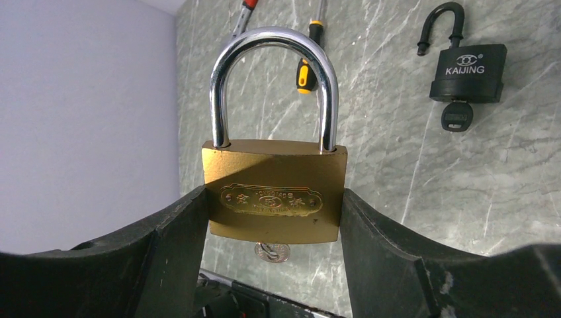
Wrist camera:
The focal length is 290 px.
What's the camera's distance to the screwdriver at [306, 81]? Measure in centimeters. No need to be exact.
41 centimeters
What's the camera's distance to the brass padlock? Measure in centimeters. No need to be exact.
13 centimeters
Along whichever side is longest, how long is the brass padlock? Measure in centimeters. No need to be exact.
10 centimeters
